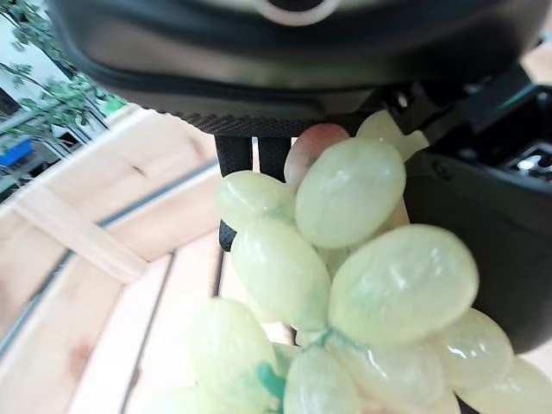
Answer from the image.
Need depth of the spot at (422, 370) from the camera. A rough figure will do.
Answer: 6 cm
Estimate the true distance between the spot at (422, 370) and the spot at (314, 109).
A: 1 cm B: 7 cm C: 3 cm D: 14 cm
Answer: B
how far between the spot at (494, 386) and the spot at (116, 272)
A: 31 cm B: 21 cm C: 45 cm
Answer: A
